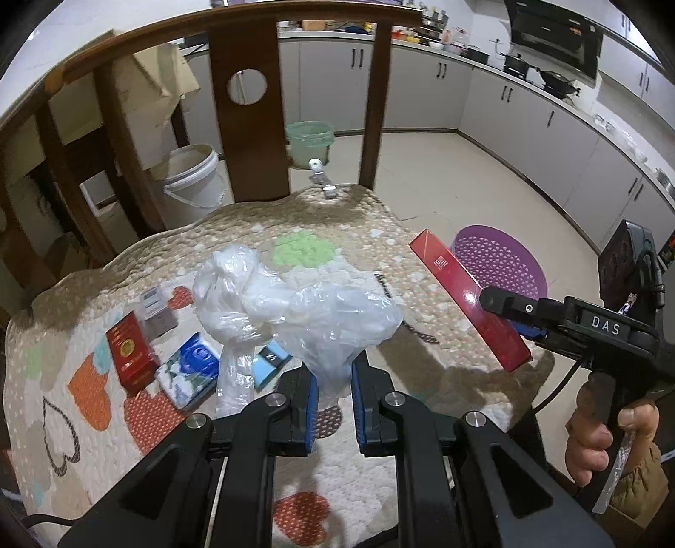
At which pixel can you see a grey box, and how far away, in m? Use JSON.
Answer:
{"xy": [157, 309], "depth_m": 0.246}

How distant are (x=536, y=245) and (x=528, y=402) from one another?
4.141 feet

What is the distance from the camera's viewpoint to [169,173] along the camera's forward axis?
820 mm

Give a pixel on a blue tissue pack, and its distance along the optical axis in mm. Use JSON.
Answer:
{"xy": [189, 368], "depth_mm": 219}

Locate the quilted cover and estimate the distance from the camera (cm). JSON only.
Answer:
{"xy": [380, 237], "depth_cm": 38.8}

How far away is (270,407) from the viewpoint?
0.240 ft

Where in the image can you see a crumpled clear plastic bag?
(295, 305)

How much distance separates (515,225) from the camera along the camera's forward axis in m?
1.198

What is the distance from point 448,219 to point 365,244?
944mm

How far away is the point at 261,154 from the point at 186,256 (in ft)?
0.618

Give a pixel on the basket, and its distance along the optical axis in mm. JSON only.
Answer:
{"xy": [499, 262], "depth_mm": 489}

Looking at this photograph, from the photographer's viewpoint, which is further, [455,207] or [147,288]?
[455,207]

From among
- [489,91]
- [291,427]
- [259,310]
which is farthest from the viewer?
[489,91]

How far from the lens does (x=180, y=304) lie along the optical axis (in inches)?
11.84

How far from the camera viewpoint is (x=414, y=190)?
1.287m

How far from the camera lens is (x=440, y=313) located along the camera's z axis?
0.305m

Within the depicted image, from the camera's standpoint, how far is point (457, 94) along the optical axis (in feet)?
5.503

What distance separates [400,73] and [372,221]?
1.695 meters

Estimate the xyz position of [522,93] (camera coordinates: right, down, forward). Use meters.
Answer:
(1.383, -1.363, 1.223)

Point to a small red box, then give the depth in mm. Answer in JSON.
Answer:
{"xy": [131, 351], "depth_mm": 221}

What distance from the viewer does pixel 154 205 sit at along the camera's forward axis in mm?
306

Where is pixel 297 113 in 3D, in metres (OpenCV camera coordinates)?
(-0.246, -1.001, 1.395)
